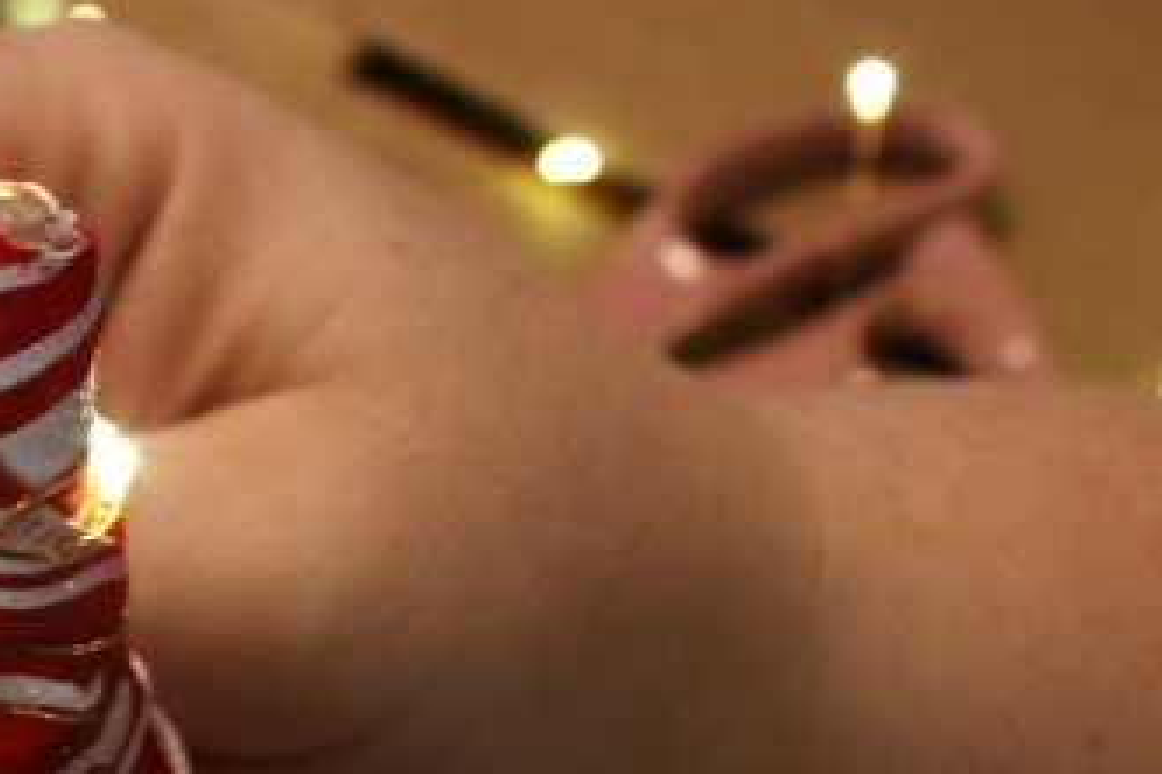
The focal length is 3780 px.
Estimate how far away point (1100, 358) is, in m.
0.668
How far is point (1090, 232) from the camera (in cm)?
68.8
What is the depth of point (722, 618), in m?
0.510
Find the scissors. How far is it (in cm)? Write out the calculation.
Position in the image: (834, 260)
Opposite edges: (600, 274), (995, 250)
Span in pixels = sqrt((995 - 600)**2 + (274 - 250)**2) = 396 px
Actual span ~ 7.0 cm
Distance = focal length * actual span / span in pixels = 3780 * 7.0 / 396 = 66.8 cm
